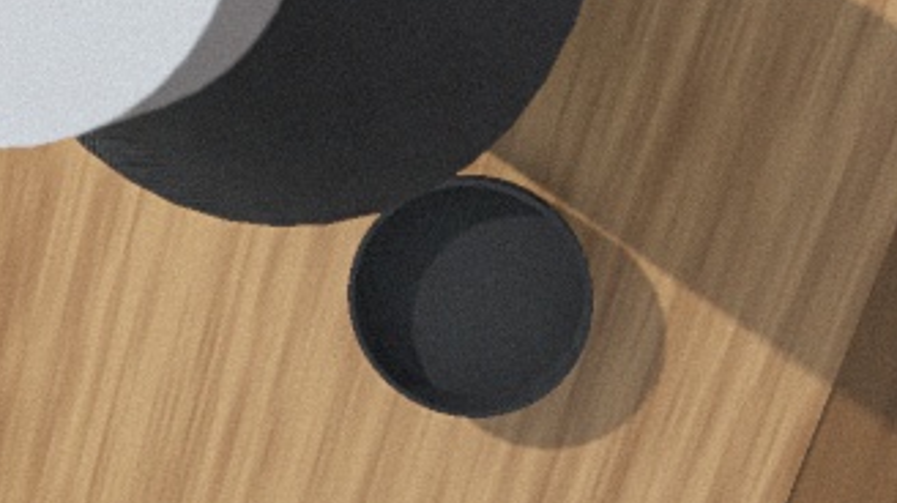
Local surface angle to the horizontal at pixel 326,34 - 62°
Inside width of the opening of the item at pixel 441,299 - 5.0 cm
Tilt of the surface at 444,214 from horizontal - 0°
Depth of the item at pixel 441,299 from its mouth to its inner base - 0.9 cm
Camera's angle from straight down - 17°
